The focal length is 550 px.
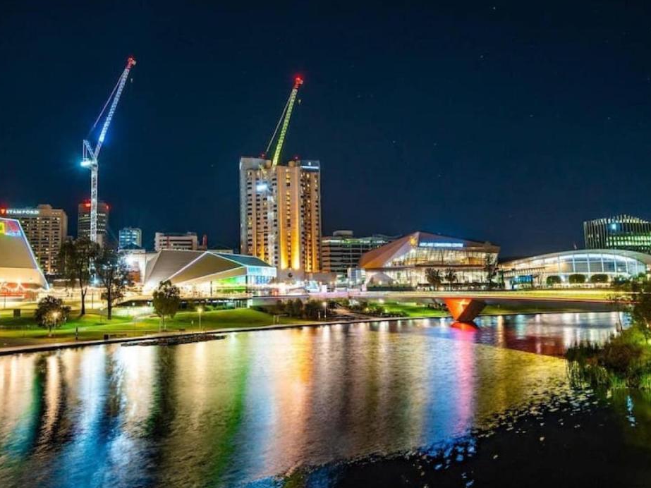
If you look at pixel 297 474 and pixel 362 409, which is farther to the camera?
pixel 362 409

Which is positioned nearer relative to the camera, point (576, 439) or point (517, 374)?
point (576, 439)

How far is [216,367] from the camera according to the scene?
43258 millimetres

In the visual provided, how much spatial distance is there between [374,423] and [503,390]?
1155 centimetres

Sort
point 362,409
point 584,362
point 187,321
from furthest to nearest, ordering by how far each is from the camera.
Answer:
1. point 187,321
2. point 584,362
3. point 362,409

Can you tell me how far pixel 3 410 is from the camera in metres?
28.6

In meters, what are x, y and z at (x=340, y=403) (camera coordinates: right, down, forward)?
(0.79, 8.91, 31.04)

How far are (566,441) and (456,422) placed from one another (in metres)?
4.99

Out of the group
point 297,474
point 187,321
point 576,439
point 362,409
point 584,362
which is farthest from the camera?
point 187,321

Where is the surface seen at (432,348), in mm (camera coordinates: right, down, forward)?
(10592, 10356, 55829)

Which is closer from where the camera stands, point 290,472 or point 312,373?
point 290,472

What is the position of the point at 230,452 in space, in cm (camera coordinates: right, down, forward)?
(-381, 836, 2213)

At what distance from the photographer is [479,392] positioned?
3399cm

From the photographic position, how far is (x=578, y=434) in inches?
978

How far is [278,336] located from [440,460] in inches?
1846

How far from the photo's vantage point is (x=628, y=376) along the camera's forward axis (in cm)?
3486

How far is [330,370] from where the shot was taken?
4215 centimetres

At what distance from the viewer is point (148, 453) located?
866 inches

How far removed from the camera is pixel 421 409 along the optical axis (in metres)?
29.7

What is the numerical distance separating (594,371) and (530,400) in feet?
26.9

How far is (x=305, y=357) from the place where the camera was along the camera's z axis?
4874cm

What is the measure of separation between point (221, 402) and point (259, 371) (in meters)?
10.1

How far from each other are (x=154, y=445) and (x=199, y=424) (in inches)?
142
